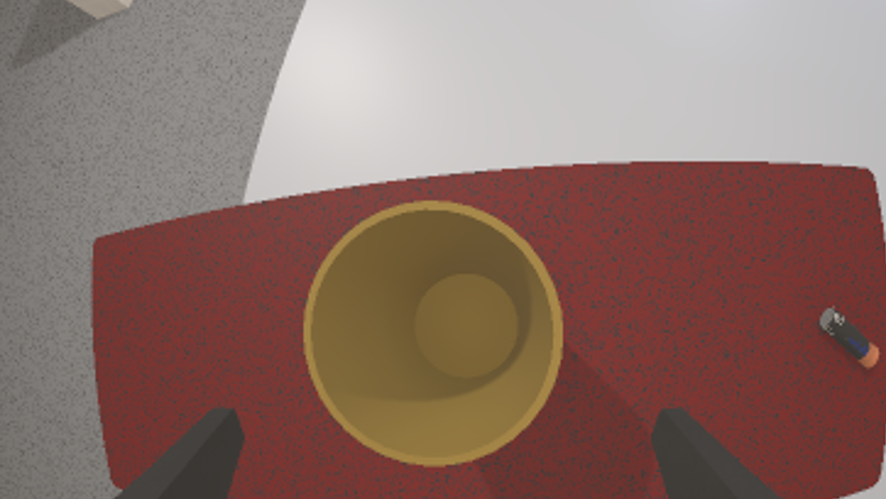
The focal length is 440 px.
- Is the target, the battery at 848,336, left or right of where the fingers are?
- Right.
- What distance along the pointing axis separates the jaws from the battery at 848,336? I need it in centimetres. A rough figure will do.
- 8 cm.
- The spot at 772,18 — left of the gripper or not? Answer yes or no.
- No.
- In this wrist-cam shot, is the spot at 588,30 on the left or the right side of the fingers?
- Right.
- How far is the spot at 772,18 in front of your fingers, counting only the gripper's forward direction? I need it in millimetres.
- 196 mm.
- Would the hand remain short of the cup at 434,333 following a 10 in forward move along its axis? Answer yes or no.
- No.
